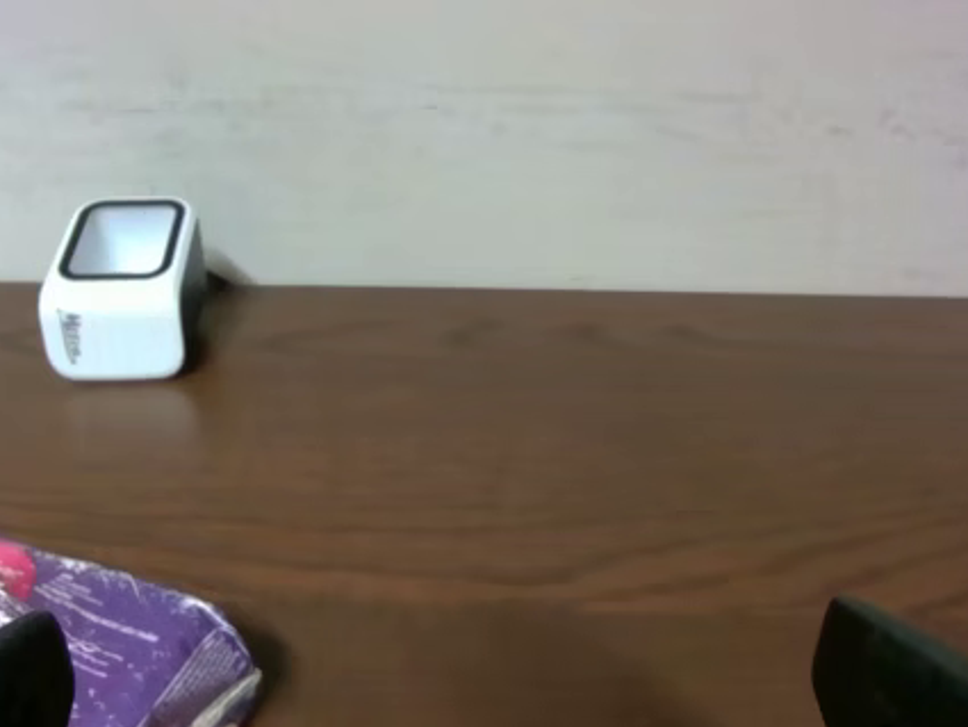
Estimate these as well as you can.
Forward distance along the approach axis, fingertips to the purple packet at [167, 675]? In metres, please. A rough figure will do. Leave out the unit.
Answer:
0.09
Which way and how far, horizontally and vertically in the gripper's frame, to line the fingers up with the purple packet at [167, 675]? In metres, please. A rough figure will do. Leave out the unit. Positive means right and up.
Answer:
[-0.08, -0.09]
